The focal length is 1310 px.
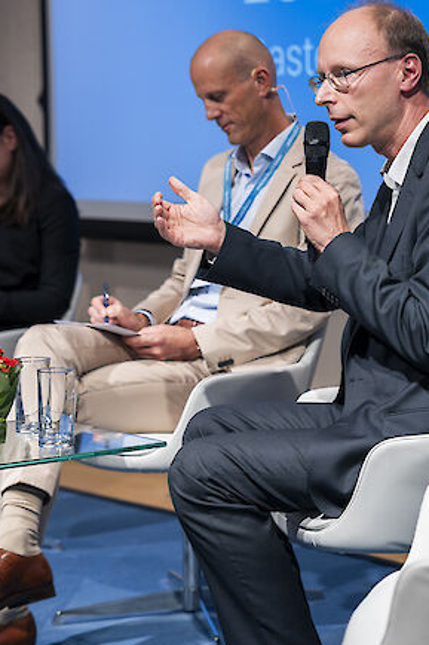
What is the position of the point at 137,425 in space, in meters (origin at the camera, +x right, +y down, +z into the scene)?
(-0.21, 0.27, 3.48)

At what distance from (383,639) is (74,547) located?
2.78 m

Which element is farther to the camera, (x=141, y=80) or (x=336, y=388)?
(x=141, y=80)

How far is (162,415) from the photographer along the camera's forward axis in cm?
346

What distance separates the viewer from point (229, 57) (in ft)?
11.8

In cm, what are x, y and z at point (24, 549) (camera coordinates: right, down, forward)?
(-46, 55, 318)

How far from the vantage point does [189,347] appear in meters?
3.52

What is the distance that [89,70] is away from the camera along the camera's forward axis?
222 inches

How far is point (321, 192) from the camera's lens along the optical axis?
8.93 ft

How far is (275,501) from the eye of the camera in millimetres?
2730

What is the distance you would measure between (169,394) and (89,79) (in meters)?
2.55

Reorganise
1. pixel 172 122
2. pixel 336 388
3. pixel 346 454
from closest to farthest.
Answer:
pixel 346 454
pixel 336 388
pixel 172 122

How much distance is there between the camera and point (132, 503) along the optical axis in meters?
5.02

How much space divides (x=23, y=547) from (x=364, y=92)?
1361mm

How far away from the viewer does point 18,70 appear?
5.98 meters

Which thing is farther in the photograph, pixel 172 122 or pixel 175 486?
pixel 172 122

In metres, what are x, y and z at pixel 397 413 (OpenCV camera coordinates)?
(0.37, 0.19, 2.65)

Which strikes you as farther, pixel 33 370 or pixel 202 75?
pixel 202 75

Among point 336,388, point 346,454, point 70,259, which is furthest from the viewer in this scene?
point 70,259

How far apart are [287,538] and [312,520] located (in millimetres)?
103

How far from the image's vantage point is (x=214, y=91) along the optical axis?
362 cm

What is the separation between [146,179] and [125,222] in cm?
20

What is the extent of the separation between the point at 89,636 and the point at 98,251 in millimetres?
2358
